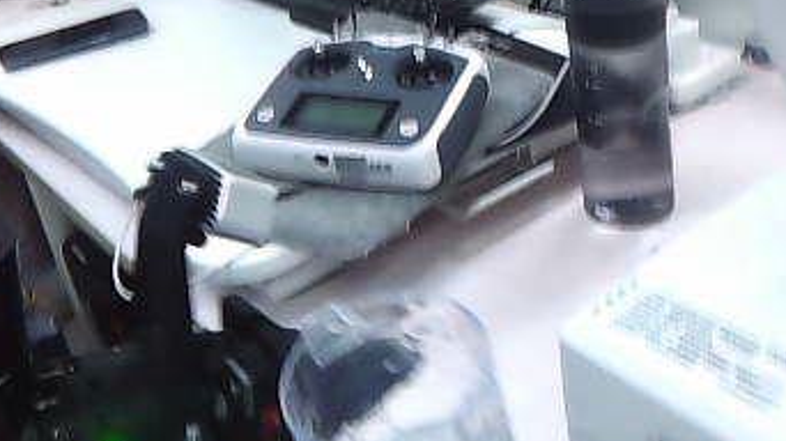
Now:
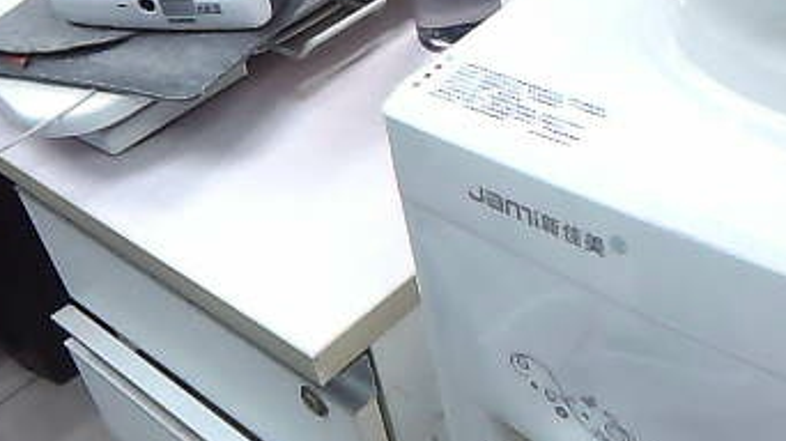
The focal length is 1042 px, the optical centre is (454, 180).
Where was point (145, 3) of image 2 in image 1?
[320, 159]
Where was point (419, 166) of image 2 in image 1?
[594, 399]
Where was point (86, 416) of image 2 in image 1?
out of view
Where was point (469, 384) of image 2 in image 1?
out of view
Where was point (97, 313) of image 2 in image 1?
out of view
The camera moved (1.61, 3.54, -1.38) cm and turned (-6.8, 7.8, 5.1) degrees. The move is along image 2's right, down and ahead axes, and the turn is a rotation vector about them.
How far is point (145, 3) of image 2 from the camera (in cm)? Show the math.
Match in image 1: (320, 159)
Lens distortion: small
Corrected for the turn = (320, 159) rotated by (6.8, -7.8, -5.1) degrees = (163, 51)
Disparity in y = 51 - 3 = 48 px
Pixels from centre = 51 - 180 = -129 px
Depth = (focal length * move down - pixels from centre * move ahead) / disparity = (1042 * 3.54 - (-129) * (-1.38)) / 48 = (3688.68 - 178.02) / 48 = 3510.66 / 48 = 73.1 cm
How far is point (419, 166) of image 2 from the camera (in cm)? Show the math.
Match in image 1: (594, 399)
Lens distortion: small
Corrected for the turn = (594, 399) rotated by (6.8, -7.8, -5.1) degrees = (463, 264)
Disparity in y = 264 - 166 = 98 px
Pixels from centre = 264 - 180 = 84 px
Depth = (focal length * move down - pixels from centre * move ahead) / disparity = (1042 * 3.54 - 84 * (-1.38)) / 98 = (3688.68 - (-115.92)) / 98 = 3804.6 / 98 = 38.8 cm
